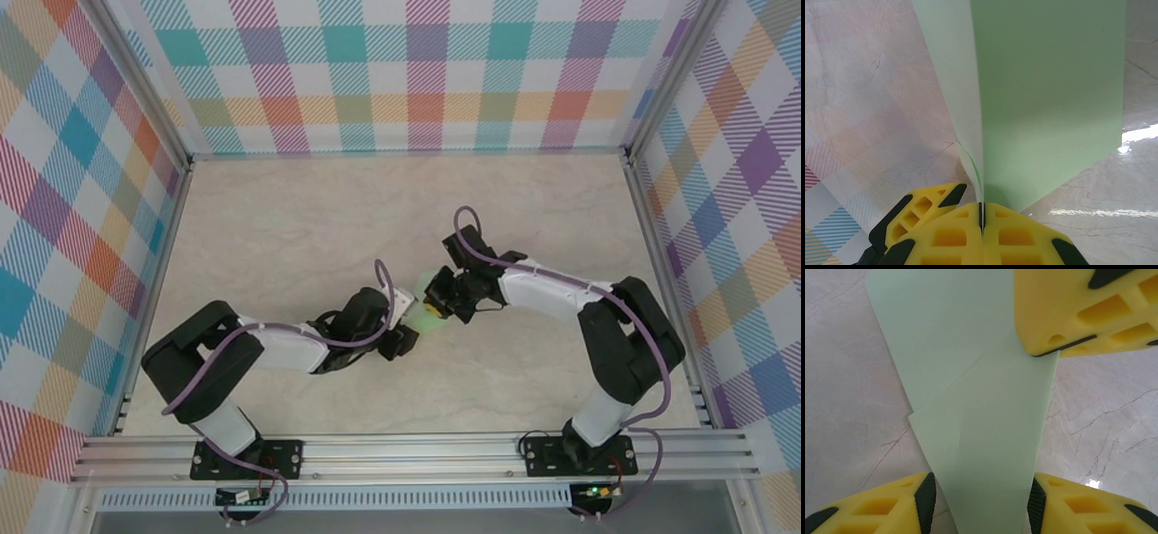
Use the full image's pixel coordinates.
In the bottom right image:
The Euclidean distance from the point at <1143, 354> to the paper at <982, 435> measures 14 cm.
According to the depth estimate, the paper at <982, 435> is 10 cm from the camera.
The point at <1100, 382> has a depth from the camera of 14 cm.
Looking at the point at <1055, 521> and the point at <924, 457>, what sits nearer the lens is the point at <1055, 521>.
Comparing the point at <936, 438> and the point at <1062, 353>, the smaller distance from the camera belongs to the point at <1062, 353>.
